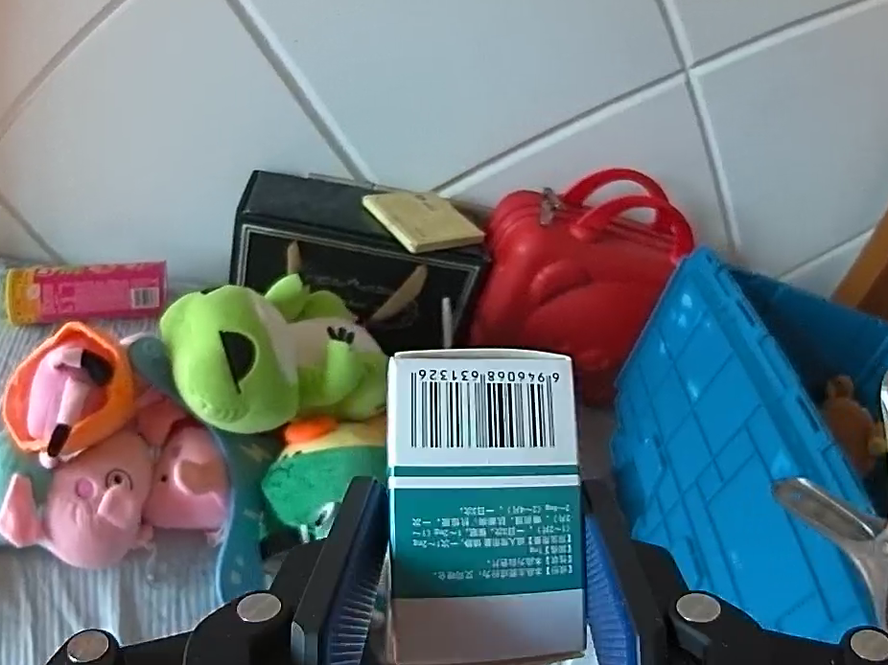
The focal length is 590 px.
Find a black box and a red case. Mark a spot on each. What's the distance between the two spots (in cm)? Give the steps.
Black box: at (338, 251), depth ≈ 60.4 cm
Red case: at (578, 290), depth ≈ 64.8 cm
Gap in the image plane ≈ 26.0 cm
Depth gap = 64.8 - 60.4 = 4.4 cm
Straight-line distance = √(gap in the image plane² + depth gap²) = √(26.0² + 4.4²) = 26.4 cm
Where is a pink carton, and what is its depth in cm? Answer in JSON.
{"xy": [85, 290], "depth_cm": 57.5}
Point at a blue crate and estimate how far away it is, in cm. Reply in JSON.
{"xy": [741, 452], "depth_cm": 42.5}
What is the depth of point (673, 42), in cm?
63.6
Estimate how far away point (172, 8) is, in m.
0.510
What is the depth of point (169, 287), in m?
0.697
